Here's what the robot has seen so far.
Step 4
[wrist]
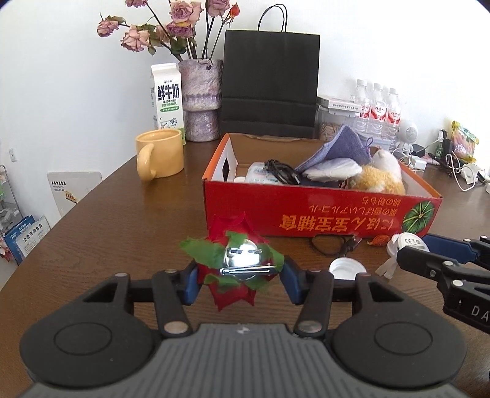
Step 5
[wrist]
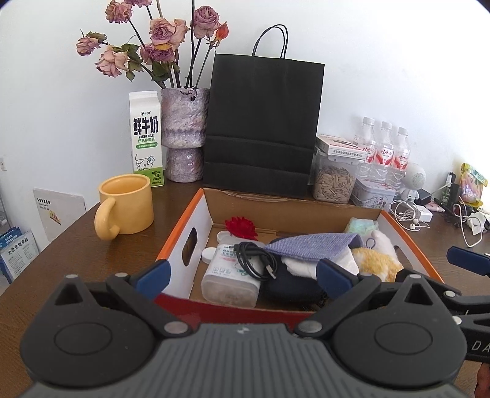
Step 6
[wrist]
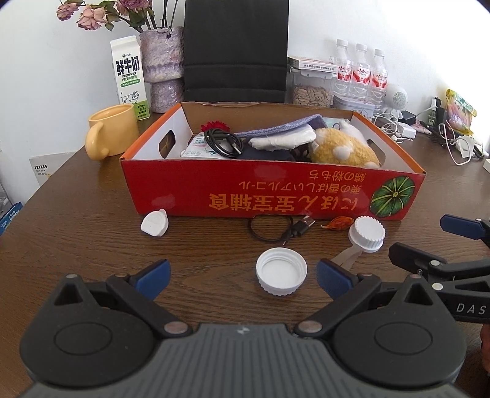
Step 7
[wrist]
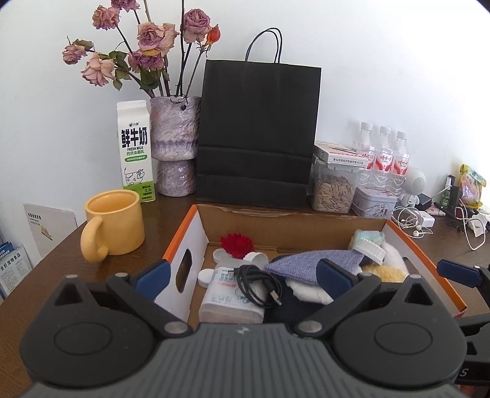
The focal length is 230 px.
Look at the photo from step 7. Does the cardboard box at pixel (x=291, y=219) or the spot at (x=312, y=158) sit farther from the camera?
the spot at (x=312, y=158)

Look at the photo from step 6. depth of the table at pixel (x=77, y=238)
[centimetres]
~21.4 centimeters

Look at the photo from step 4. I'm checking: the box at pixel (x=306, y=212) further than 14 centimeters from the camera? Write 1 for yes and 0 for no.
1

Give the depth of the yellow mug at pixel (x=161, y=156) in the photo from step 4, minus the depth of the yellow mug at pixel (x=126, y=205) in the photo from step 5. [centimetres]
7.1 centimeters

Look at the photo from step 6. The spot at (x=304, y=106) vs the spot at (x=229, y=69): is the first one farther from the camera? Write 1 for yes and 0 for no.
0

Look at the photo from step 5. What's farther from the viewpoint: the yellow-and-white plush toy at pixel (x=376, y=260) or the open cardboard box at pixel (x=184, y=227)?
the open cardboard box

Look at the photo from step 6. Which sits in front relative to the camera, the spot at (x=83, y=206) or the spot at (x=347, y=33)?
the spot at (x=83, y=206)

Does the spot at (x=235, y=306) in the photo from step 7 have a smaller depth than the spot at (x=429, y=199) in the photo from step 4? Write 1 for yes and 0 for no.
1

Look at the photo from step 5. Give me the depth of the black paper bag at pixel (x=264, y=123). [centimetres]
~49.3 centimeters

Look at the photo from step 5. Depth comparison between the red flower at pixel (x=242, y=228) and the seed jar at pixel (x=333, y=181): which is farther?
the seed jar

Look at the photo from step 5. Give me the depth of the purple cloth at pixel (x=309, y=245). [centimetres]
~25.4 centimeters

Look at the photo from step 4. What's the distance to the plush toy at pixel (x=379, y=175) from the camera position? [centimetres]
~28.7 centimeters

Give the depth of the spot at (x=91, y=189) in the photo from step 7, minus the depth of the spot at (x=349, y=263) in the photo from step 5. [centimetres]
46.7 centimeters

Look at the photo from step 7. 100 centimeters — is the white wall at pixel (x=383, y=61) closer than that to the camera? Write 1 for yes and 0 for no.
1

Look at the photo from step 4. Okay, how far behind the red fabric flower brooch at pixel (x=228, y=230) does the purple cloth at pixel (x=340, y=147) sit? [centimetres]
~17.2 centimeters

